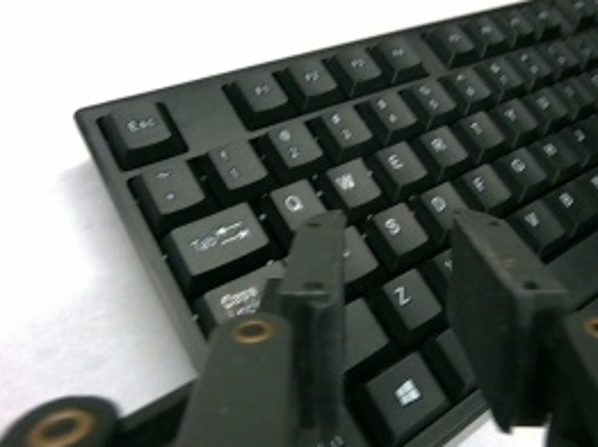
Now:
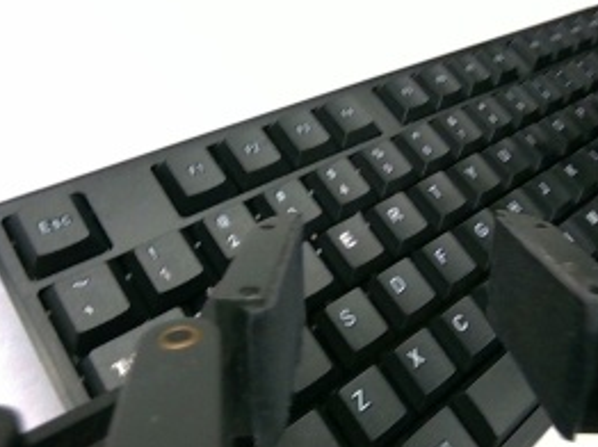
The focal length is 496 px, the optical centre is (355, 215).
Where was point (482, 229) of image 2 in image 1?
[519, 164]
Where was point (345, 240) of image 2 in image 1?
[393, 162]
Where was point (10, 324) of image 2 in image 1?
[98, 213]
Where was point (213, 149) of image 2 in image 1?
[277, 75]
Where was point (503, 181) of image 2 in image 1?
[540, 125]
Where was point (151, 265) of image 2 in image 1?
[222, 165]
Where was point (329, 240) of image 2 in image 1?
[378, 160]
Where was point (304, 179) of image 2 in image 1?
[358, 107]
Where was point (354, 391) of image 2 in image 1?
[397, 287]
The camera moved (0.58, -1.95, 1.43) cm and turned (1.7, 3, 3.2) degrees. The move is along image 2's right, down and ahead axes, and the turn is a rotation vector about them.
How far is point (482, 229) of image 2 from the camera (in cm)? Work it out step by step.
Same point in image 1: (519, 164)
Lens distortion: small
With the camera's turn undone = (519, 164) rotated by (-1.7, -3, -3.2) degrees = (488, 171)
Shift in y = 171 − 229 = -58 px
Pixels from centre = 171 − 215 = -44 px
Depth = (focal length × move down − pixels from centre × move ahead) ÷ shift = (496 × (-1.95) − (-44) × 1.43) ÷ (-58) = (-967.2 − (-62.92)) ÷ (-58) = -904.28 ÷ (-58) = 15.6 cm
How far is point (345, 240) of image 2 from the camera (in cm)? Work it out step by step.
Same point in image 1: (393, 162)
Lens distortion: small
With the camera's turn undone = (393, 162) rotated by (-1.7, -3, -3.2) degrees = (364, 176)
Shift in y = 176 − 240 = -64 px
Pixels from centre = 176 − 215 = -39 px
Depth = (focal length × move down − pixels from centre × move ahead) ÷ shift = (496 × (-1.95) − (-39) × 1.43) ÷ (-64) = (-967.2 − (-55.77)) ÷ (-64) = -911.43 ÷ (-64) = 14.2 cm
